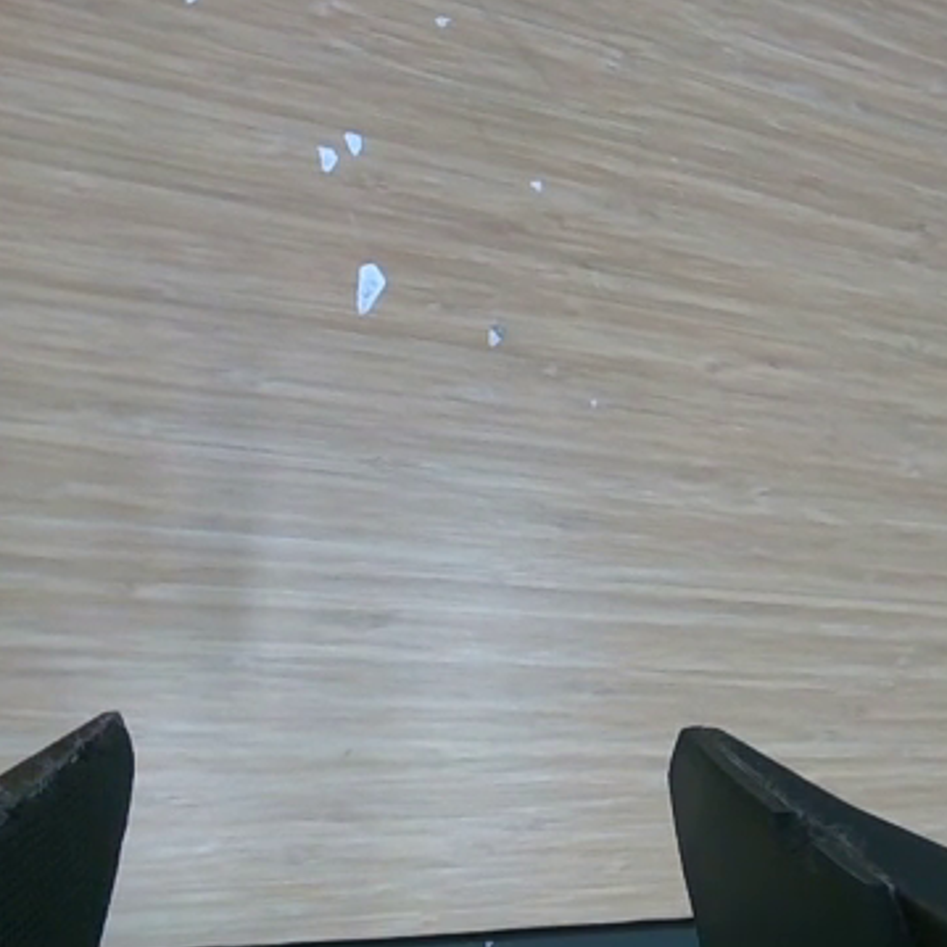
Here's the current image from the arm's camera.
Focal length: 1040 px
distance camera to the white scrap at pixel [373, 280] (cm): 34
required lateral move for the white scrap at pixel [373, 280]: left
